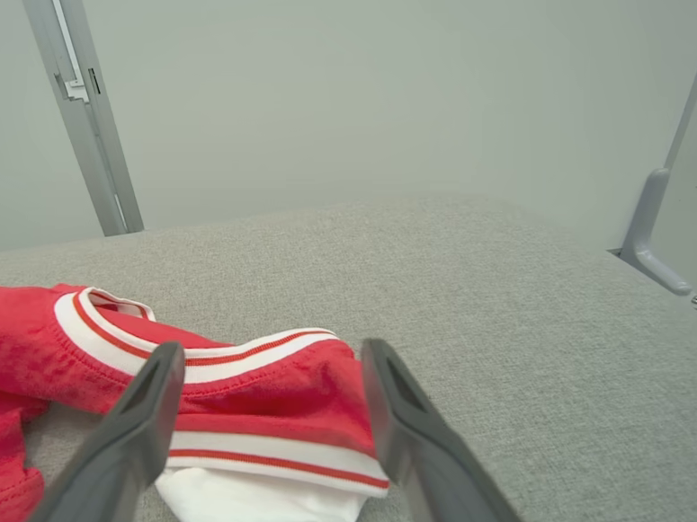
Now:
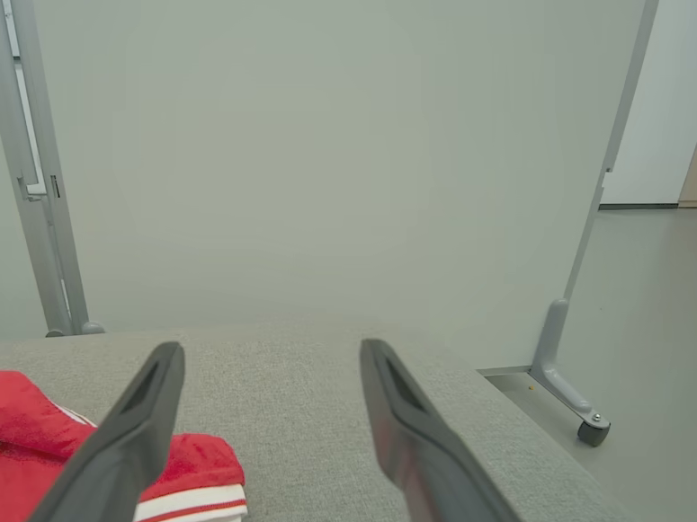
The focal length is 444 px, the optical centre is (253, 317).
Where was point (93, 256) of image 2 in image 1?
[142, 157]
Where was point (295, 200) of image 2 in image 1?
[355, 71]
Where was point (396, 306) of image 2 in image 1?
[470, 189]
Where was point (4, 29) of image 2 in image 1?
out of view
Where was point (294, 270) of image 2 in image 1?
[356, 155]
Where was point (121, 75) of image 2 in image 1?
out of view
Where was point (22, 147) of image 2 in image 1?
[55, 40]
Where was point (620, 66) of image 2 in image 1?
out of view
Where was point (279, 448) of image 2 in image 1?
[373, 314]
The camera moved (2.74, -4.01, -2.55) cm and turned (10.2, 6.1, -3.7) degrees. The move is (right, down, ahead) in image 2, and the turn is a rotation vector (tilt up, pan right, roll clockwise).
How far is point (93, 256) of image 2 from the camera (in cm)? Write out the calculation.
Match in image 1: (142, 157)
Lens distortion: small
With the camera's turn undone = (142, 157) rotated by (-10.2, -6.1, 3.7) degrees = (105, 230)
Disparity in y = 230 − 256 = -26 px
Pixels from centre = 230 − 317 = -87 px
Depth = (focal length × move down − pixels from centre × move ahead) ÷ disparity = (444 × (-4.01) − (-87) × (-2.55)) ÷ (-26) = (-1780.44 − 221.85) ÷ (-26) = -2002.29 ÷ (-26) = 77.0 cm
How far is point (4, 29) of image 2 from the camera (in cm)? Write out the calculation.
Match in image 1: out of view, so can't triangulate
Estimated depth ≈ 61.4 cm
